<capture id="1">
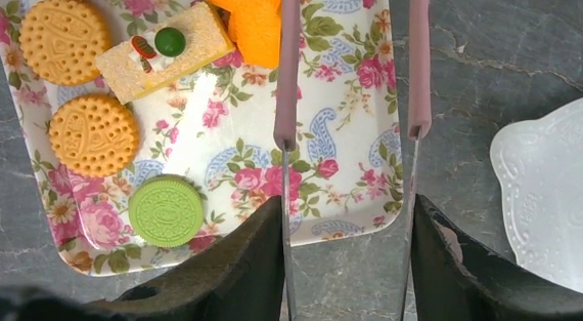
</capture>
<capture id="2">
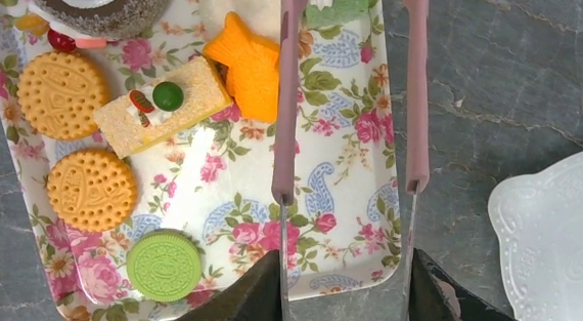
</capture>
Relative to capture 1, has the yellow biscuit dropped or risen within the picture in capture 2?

dropped

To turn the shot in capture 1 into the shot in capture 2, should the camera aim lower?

no

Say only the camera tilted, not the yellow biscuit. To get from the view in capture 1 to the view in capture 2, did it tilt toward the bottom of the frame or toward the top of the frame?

toward the top of the frame

